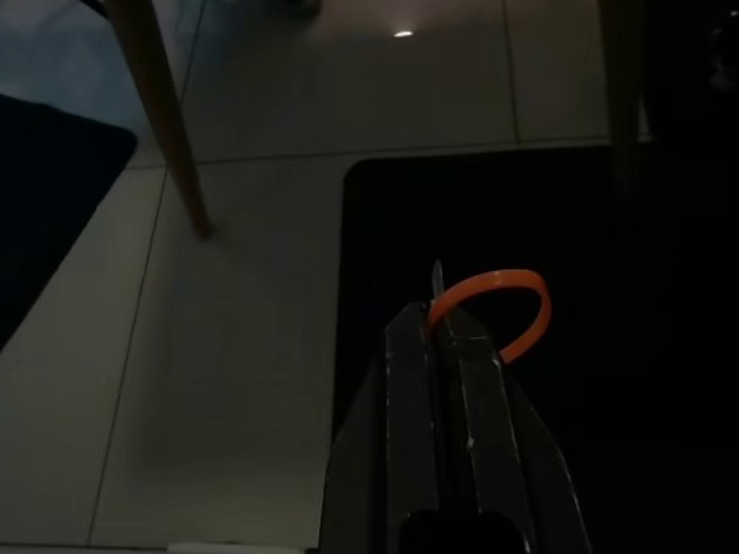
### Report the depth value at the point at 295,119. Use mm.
approx. 1010 millimetres

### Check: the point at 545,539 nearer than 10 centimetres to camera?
yes

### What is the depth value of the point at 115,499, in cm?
approx. 81.4 centimetres

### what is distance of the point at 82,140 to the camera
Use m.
approx. 1.079 metres

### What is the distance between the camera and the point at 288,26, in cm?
approx. 111.3 centimetres

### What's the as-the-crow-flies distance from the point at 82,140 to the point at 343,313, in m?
approx. 0.597 metres

